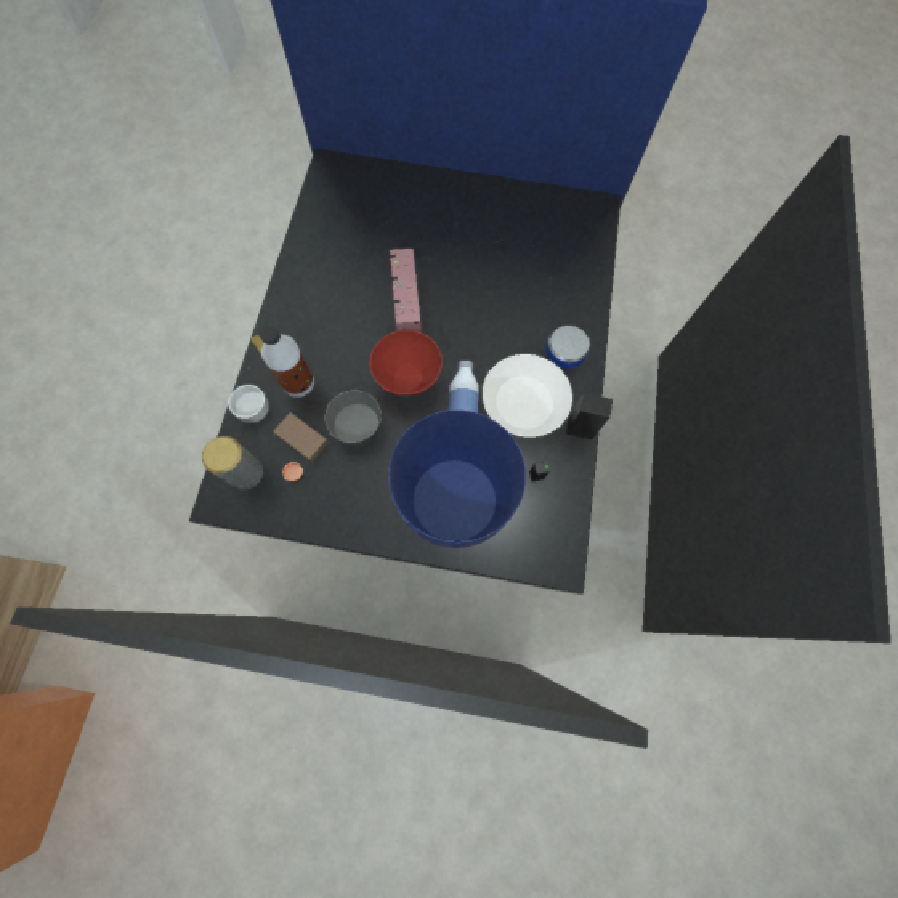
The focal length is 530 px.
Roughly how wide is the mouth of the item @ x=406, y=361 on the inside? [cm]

13.3 centimetres

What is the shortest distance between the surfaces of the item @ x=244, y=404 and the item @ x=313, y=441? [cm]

4.4 centimetres

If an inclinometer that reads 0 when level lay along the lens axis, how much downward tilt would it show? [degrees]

72°

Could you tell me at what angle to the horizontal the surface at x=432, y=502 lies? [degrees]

0°

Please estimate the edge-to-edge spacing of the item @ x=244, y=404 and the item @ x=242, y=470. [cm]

6.9 centimetres

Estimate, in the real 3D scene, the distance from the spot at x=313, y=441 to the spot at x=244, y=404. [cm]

17.0 centimetres

